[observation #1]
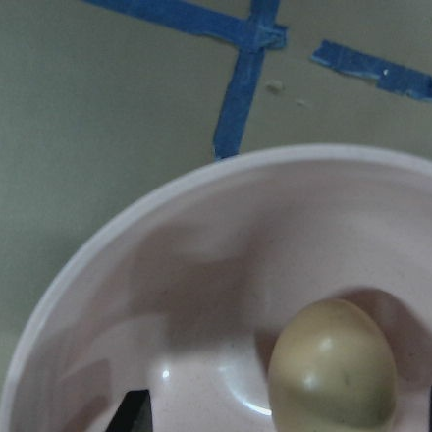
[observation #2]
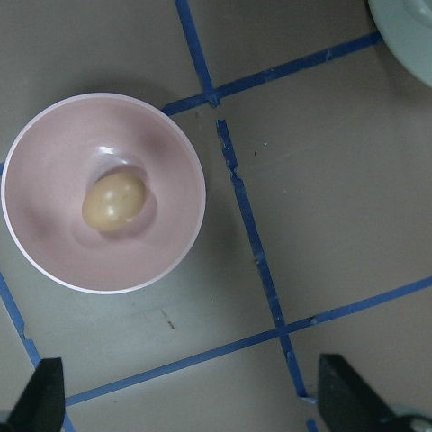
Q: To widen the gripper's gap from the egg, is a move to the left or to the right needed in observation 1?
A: left
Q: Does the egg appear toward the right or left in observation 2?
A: left
